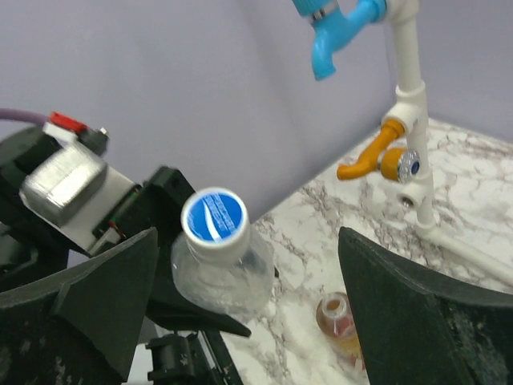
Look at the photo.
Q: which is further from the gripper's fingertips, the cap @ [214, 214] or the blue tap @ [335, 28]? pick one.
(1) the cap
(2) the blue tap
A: (2) the blue tap
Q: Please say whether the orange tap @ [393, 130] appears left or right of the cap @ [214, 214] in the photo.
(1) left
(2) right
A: (2) right
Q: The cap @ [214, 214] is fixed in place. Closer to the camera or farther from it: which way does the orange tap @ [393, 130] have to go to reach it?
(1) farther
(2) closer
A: (2) closer
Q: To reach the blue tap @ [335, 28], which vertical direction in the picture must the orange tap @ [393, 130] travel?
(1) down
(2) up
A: (2) up
